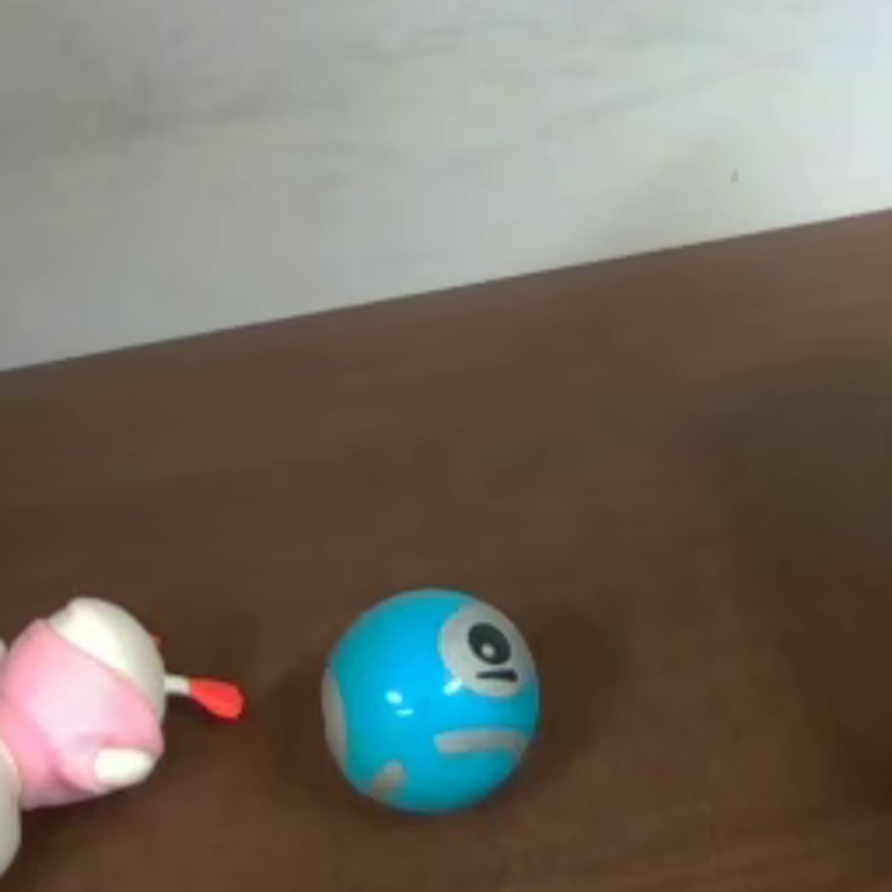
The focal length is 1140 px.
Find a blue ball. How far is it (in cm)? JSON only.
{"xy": [428, 680], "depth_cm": 28.8}
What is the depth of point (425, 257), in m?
0.625
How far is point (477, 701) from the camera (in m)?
0.288
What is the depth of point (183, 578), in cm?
43.8
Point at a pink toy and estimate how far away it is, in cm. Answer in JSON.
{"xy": [54, 739], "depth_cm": 32.0}
